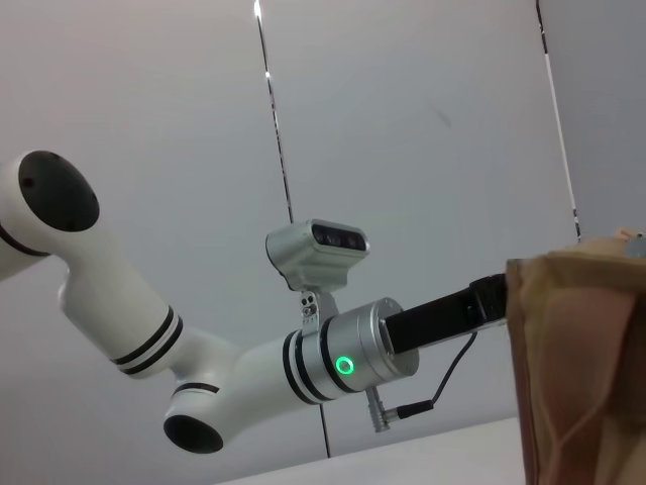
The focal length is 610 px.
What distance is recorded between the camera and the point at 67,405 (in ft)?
2.51

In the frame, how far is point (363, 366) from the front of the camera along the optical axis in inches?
17.64

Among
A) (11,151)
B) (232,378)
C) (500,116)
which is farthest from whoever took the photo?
(500,116)

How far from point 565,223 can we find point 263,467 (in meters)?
0.53

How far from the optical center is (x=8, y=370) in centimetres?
75.7

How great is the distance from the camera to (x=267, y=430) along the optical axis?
79.9cm

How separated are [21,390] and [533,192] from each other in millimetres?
721

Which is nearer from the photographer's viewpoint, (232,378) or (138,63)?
(232,378)

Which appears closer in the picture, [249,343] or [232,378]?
[232,378]

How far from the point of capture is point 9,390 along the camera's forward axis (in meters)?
0.76

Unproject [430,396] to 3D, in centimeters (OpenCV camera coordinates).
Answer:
(13.7, 20.7, 83.4)

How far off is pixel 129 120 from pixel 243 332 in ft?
1.02

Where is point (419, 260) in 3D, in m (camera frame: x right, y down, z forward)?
(0.124, 0.022, 0.843)

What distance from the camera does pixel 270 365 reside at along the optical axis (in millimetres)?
486

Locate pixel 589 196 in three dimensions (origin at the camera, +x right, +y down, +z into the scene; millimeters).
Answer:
(355, -65, 841)

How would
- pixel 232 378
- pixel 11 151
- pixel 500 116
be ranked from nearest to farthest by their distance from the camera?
pixel 232 378, pixel 11 151, pixel 500 116

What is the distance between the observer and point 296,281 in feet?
1.64

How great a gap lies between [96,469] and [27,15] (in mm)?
578

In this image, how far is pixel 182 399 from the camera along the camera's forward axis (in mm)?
501

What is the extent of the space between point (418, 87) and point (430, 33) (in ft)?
0.26

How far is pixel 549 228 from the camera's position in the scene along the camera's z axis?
0.87 metres

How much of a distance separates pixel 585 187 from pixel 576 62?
0.17m
